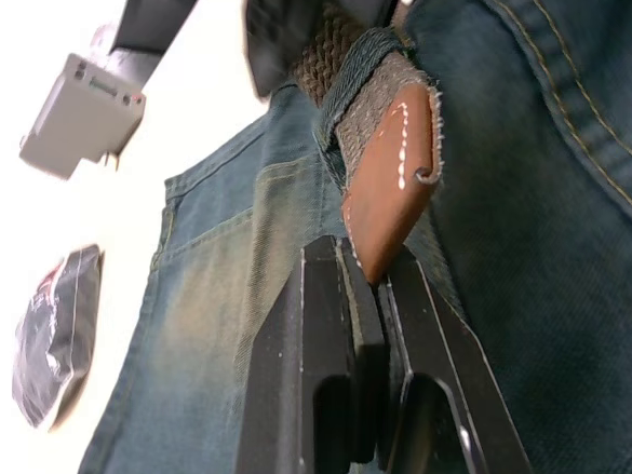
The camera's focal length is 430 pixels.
Q1. What is the direct line distance between the spot at column 376, row 341 and the spot at column 516, row 41 (cm)?
A1. 11.7 cm

Q2. camera to the spot at column 386, row 78 distance pls
In cm, please.
A2. 11.6 cm

Q3. How far is the spot at column 109, row 90 from where the picture was taken (cm)?
A3. 58.4 cm

Q4. Please report the distance between the lens and the spot at column 402, row 185. In cm, please.
A4. 6.1 cm

Q5. what depth is the spot at column 516, row 41 at
In cm, please.
A5. 13.2 cm

Q6. Tell me which of the spot at column 376, row 341 and the spot at column 268, row 180 is more distant from the lens.
A6. the spot at column 268, row 180

Q7. Is the spot at column 234, row 227 less than 60 cm away from where the picture was taken? Answer yes or no.
A7. yes

